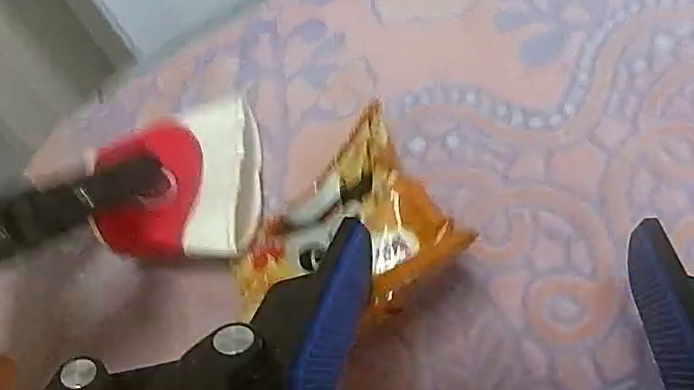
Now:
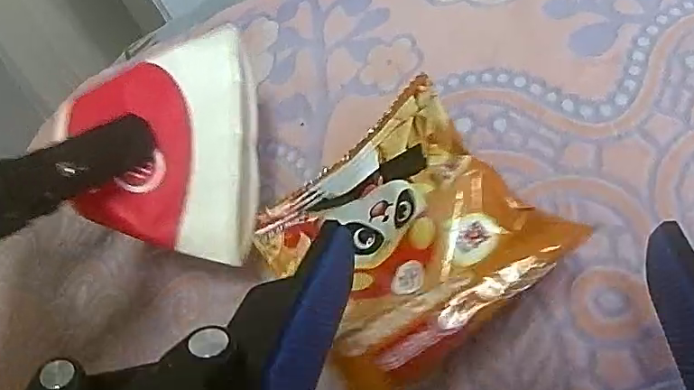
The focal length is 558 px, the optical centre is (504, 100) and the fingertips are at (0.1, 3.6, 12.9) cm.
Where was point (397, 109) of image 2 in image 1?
[356, 134]
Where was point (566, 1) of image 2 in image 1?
[514, 13]
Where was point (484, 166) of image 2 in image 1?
[407, 184]
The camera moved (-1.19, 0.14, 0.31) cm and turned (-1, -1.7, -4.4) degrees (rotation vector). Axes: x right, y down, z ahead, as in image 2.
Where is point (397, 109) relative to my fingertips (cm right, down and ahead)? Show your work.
In image 1: (356, 134)
Lens distortion: too large to triangulate
Depth by eye: about 19.5 cm
Right of the camera = (x - centre x) * depth / focal length = (397 - 504) * 19.5 / 558 = -3.7 cm
Down from the camera = (y - centre y) * depth / focal length = (109 - 100) * 19.5 / 558 = 0.3 cm
Offset = (right, down, depth) - fingertips = (-3.7, 0.3, 19.5) - (0.1, 3.6, 12.9) = (-3.8, -3.3, 6.6) cm
Between the fingers? no
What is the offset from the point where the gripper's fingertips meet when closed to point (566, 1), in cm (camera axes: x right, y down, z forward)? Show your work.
In image 1: (514, 13)
Lens distortion: small
Corrected for the turn = (514, 13) rotated by (1, 1.7, 4.4) degrees = (538, 5)
Parallax in x = 538 - 566 = -28 px
Pixels from centre = 538 - 504 = 34 px
Depth = (focal length * move right - pixels from centre * move ahead) / parallax = (558 * (-1.19) - 34 * 0.31) / (-28) = (-664.02 - 10.54) / (-28) = -674.56 / (-28) = 24.1 cm
Right of the camera = (x - centre x) * depth / focal length = (566 - 504) * 24.1 / 558 = 2.7 cm
Down from the camera = (y - centre y) * depth / focal length = (1 - 100) * 24.1 / 558 = -4.3 cm
Offset = (right, down, depth) - fingertips = (2.7, -4.3, 24.1) - (0.1, 3.6, 12.9) = (2.6, -7.9, 11.2) cm
Between the fingers? no
